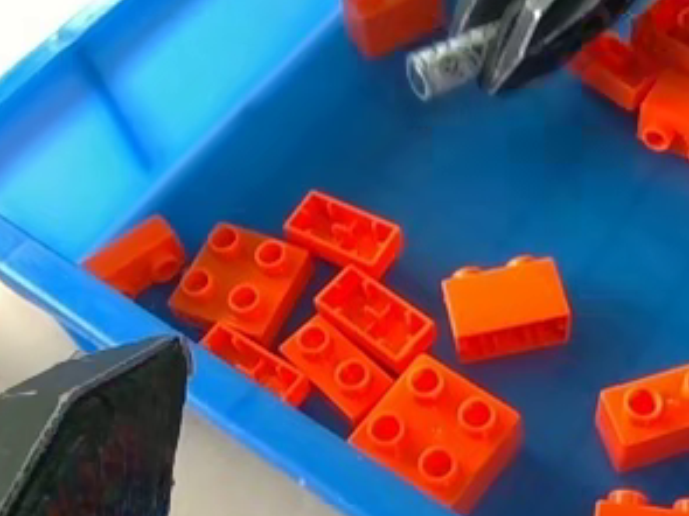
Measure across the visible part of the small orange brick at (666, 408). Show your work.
Actual span ≈ 1.9 cm
Edges: (656, 374), (681, 452)
Span in the image = sqrt((681 - 656)^2 + (452 - 374)^2) = 82 px
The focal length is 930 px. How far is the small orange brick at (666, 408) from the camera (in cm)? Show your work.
Depth = focal length * actual span / span in the image = 930 * 1.9 / 82 = 21.5 cm
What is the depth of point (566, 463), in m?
0.222
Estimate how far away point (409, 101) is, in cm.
28.6
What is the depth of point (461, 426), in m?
0.212
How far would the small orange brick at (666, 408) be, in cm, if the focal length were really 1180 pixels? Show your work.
Depth = focal length * actual span / span in the image = 1180 * 1.9 / 82 = 27.3 cm
